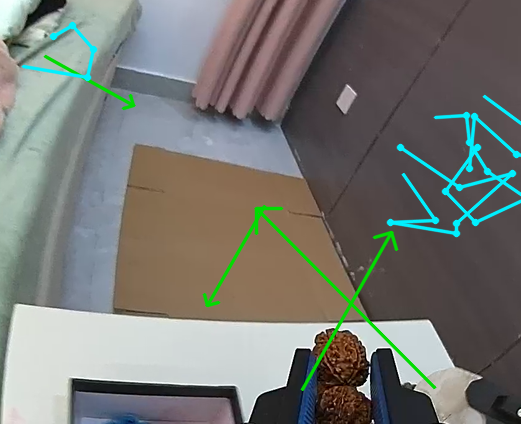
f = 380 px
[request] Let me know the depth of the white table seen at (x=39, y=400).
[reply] 20.8 cm
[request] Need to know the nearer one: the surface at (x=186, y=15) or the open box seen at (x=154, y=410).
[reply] the open box seen at (x=154, y=410)
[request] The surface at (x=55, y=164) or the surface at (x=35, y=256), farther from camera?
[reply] the surface at (x=55, y=164)
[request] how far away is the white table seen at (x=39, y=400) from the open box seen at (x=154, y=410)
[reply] 8.7 cm
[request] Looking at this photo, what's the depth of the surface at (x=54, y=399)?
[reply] 21.4 cm
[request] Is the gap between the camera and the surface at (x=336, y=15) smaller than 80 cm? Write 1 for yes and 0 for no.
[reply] 0
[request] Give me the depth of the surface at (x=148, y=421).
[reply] 21.7 cm
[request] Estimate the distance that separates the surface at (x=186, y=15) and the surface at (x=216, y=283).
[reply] 111.4 cm
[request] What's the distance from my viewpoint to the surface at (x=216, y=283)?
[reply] 94.5 cm
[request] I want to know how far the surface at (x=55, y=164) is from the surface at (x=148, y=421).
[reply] 38.4 cm
